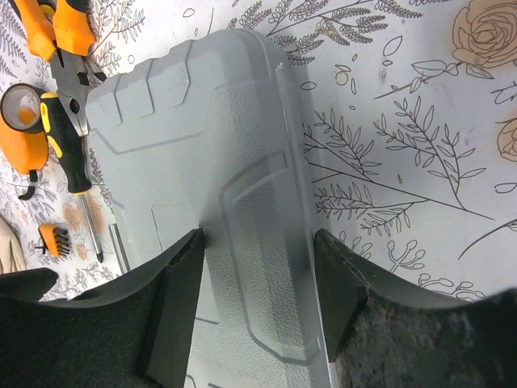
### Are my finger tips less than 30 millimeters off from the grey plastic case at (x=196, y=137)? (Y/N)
N

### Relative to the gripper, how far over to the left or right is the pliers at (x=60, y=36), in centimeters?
From here, 14 centimeters left.

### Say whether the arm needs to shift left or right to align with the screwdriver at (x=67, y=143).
left

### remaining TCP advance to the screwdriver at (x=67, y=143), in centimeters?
Roughly 11 centimeters.

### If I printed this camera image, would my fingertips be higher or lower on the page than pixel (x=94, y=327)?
In the camera image, the fingertips appear higher than pixel (x=94, y=327).

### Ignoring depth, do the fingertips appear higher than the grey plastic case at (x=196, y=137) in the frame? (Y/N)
N.

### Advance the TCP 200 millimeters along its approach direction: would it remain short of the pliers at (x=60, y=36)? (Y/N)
N

